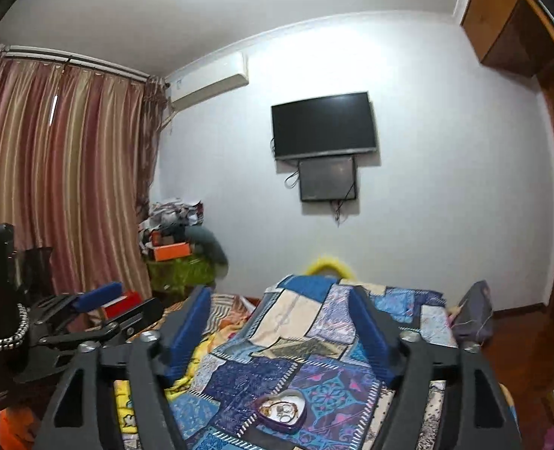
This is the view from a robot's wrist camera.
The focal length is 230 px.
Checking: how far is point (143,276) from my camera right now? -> 174.3cm
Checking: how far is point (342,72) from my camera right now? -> 142.9cm
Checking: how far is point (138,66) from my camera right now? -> 168.1cm
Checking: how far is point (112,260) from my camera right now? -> 158.0cm
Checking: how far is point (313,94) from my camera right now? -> 154.4cm
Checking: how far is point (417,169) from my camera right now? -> 132.9cm
